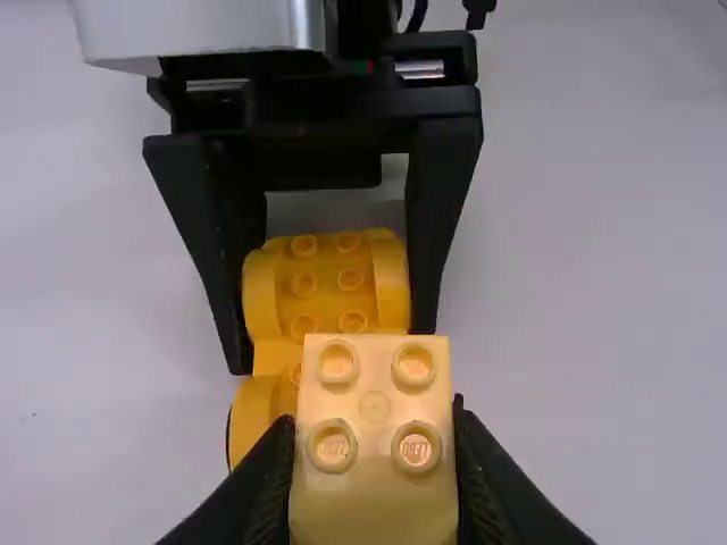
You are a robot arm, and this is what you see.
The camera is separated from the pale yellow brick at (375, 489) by 8 cm.
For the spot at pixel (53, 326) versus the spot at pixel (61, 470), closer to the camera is the spot at pixel (61, 470).
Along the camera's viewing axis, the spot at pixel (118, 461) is 15 cm out.
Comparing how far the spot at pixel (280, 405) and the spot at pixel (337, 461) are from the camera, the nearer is the spot at pixel (337, 461).
